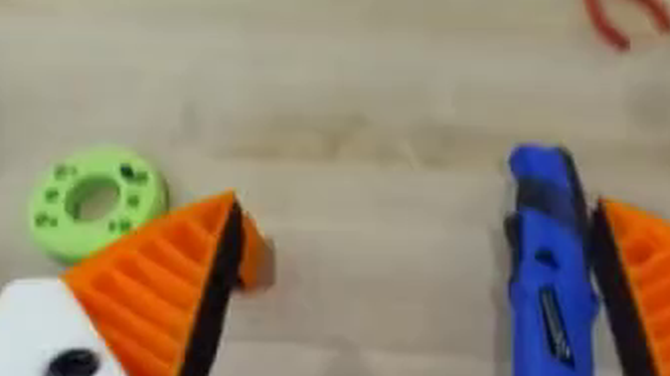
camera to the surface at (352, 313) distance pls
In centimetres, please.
47.4cm.
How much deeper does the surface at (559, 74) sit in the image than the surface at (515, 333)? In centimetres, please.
12.6cm.
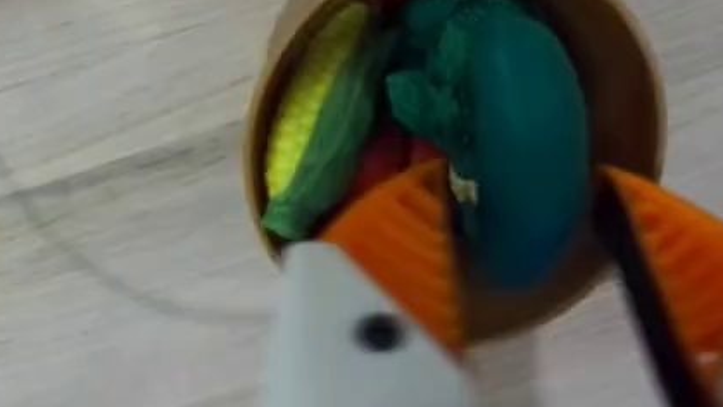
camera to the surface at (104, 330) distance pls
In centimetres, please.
32.4cm.
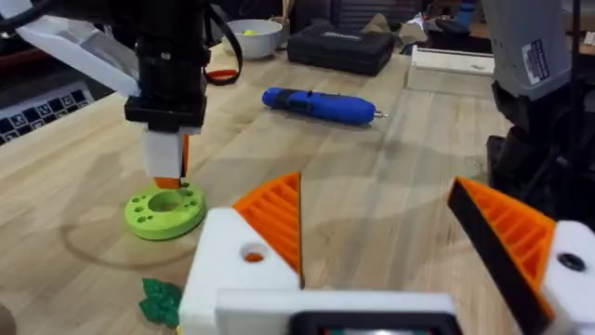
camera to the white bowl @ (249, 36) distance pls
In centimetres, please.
79.2cm.
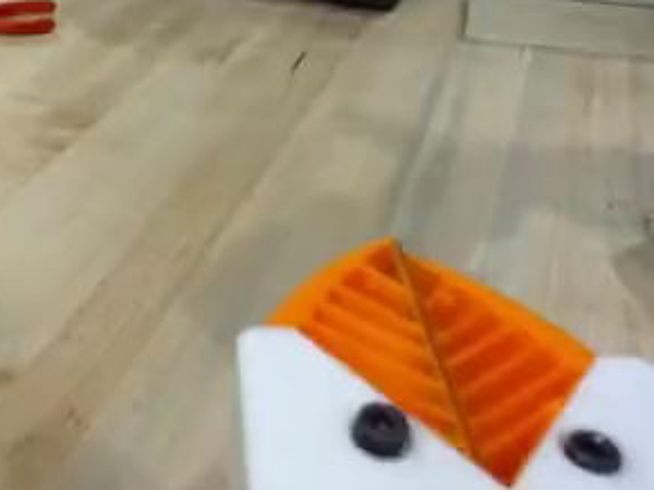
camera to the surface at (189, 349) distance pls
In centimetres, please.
40.6cm.
